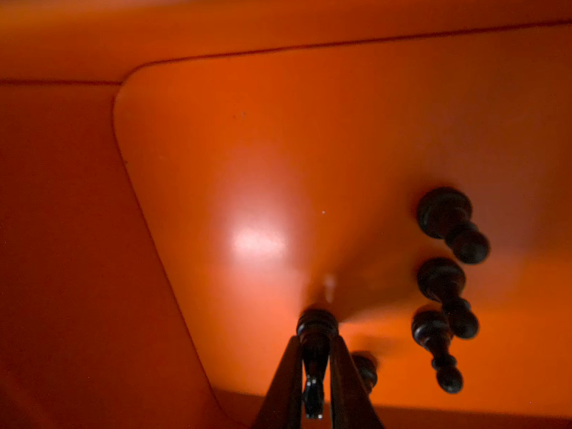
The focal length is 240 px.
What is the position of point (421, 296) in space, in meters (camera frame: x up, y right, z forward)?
(-0.029, 0.052, 0.087)

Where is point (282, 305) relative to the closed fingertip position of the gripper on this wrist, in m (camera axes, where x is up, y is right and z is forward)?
(0.013, -0.012, 0.009)

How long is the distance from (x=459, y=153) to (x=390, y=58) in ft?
0.105

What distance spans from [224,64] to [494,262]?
10.4 centimetres

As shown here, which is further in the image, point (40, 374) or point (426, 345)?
point (426, 345)

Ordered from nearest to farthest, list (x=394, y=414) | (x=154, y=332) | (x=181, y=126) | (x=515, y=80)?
(x=515, y=80)
(x=181, y=126)
(x=154, y=332)
(x=394, y=414)

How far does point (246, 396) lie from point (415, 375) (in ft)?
0.295

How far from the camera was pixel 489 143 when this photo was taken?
0.202 feet

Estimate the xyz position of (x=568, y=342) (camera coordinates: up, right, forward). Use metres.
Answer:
(-0.048, 0.113, 0.083)

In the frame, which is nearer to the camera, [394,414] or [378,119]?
[378,119]

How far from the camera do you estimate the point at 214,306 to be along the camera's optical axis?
111 mm

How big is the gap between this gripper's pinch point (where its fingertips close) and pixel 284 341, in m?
0.022

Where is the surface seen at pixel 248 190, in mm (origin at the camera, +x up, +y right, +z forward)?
(8, -12, 83)

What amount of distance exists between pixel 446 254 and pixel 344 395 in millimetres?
53

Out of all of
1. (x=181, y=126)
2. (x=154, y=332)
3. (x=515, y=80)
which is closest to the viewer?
(x=515, y=80)

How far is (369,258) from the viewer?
8.5 centimetres

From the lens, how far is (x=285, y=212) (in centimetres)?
8.4

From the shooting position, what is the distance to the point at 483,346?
9.2 cm

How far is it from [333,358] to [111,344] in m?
0.070

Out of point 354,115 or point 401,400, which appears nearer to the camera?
point 354,115

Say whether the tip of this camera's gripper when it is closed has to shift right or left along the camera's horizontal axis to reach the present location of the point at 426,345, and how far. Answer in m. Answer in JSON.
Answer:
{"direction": "right", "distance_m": 0.042}

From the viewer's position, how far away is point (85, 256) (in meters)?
0.076

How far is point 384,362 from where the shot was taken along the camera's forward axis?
10.7cm

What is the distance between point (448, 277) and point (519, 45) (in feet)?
0.205

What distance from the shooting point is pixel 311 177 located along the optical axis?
0.077m

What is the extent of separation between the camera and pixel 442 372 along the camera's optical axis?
7.5 cm

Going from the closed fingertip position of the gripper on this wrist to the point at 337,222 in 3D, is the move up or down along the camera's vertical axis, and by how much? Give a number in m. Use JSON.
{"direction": "up", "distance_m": 0.047}
